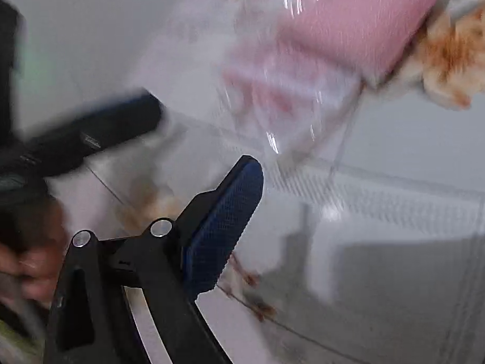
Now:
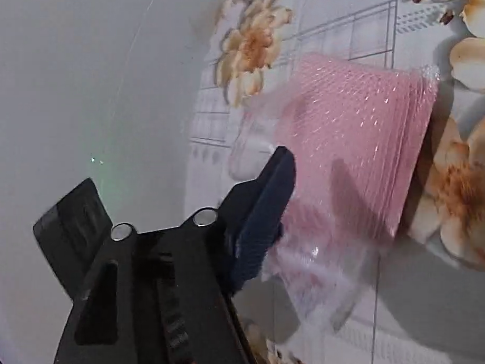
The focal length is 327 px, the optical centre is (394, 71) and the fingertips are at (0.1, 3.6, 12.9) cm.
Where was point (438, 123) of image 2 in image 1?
[434, 14]
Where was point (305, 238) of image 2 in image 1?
[291, 65]
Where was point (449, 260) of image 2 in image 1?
[426, 99]
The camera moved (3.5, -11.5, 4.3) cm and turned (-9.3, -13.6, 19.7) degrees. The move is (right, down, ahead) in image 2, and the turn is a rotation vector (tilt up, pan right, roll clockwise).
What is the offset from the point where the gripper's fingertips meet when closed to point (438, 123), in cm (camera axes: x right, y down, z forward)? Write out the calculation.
In image 1: (434, 14)
Lens distortion: small
With the camera's turn undone = (434, 14) rotated by (9.3, 13.6, -19.7) degrees = (485, -72)
Disparity in y = -72 − 123 = -195 px
Pixels from centre = -72 − 71 = -143 px
Depth = (focal length × move down − pixels from centre × move ahead) / disparity = (327 × (-11.5) − (-143) × 4.3) / (-195) = (-3760.5 − (-614.9)) / (-195) = -3145.6 / (-195) = 16.1 cm
Right of the camera = (x − centre x) × depth / focal length = (438 − 394) × 16.1 / 327 = 2.2 cm
Down from the camera = (y − centre y) × depth / focal length = (123 − 71) × 16.1 / 327 = 2.6 cm
Offset = (right, down, depth) − fingertips = (2.2, 2.6, 16.1) − (0.1, 3.6, 12.9) = (2.1, -1.0, 3.2) cm
Would the fingertips close on that exact spot? no
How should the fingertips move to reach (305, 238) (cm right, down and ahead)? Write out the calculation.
In image 1: (291, 65)
Lens distortion: too large to triangulate
Estimated depth ≈ 16.1 cm
Right of the camera ≈ -5.0 cm
Down from the camera ≈ 9.3 cm
Offset = (right, down, depth) − fingertips = (-5.0, 9.3, 16.1) − (0.1, 3.6, 12.9) = (-5.1, 5.7, 3.2) cm
Would the fingertips close on that exact spot? no
